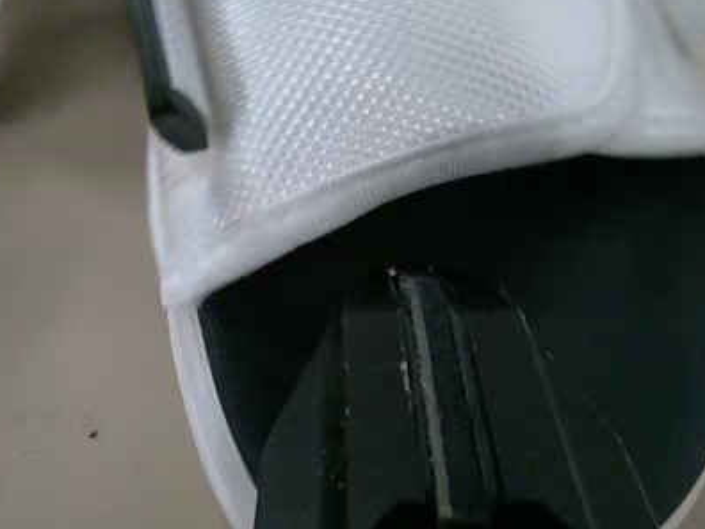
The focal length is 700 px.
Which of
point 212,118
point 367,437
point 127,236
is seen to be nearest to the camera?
point 367,437

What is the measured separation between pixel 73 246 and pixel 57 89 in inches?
1.29

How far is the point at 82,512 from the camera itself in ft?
0.325

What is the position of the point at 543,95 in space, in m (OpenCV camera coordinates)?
(0.025, -0.022, 0.091)

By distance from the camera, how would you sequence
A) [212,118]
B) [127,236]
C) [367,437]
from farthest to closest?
[127,236] → [212,118] → [367,437]

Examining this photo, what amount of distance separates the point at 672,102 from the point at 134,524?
0.350 ft

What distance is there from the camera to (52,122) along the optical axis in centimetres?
12.6

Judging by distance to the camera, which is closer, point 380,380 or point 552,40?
point 380,380

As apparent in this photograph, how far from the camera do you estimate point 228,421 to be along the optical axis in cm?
9.9

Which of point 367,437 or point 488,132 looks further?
point 488,132

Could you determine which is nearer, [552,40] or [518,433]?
[518,433]

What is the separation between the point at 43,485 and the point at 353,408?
6.0cm

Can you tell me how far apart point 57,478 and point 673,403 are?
0.096 metres

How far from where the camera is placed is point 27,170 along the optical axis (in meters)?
0.122

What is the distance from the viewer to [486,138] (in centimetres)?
8.7

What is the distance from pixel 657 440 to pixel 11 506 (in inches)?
3.84

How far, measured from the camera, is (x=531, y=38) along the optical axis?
0.093 metres

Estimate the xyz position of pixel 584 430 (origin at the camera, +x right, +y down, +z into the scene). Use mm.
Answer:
(21, 15, 64)

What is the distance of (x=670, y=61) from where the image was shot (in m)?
0.118

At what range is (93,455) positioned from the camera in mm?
102

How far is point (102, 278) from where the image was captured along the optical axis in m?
0.114

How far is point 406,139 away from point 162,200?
0.124 feet

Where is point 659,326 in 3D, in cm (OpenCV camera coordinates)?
(5.2, 1.0, 11.7)
